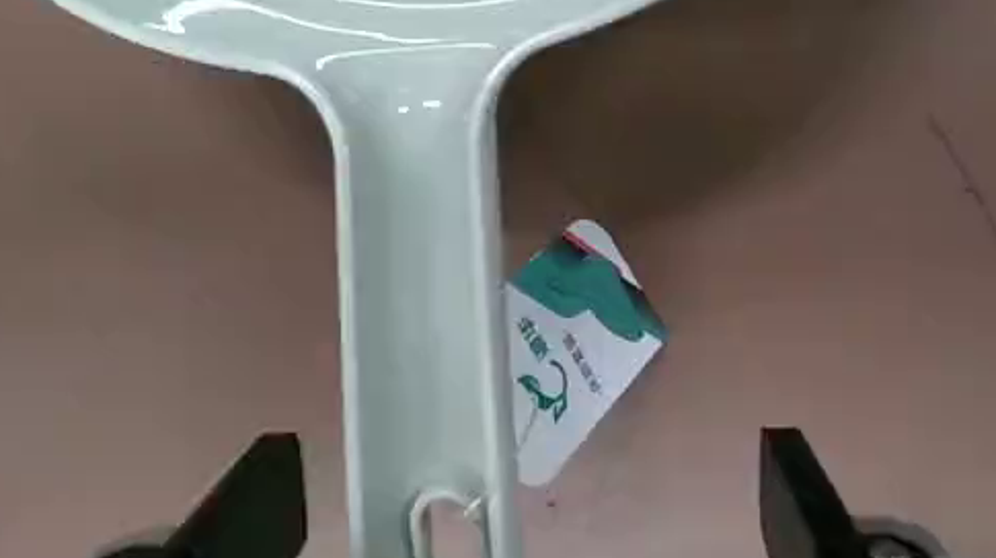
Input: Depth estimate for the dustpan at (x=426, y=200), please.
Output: 14.8 cm
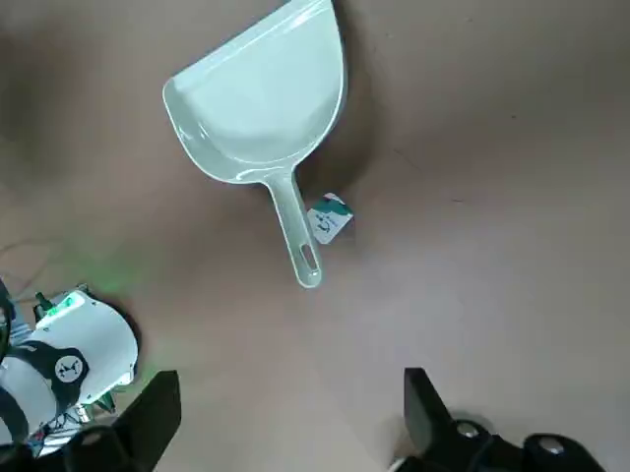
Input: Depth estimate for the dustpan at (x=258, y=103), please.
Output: 45.6 cm
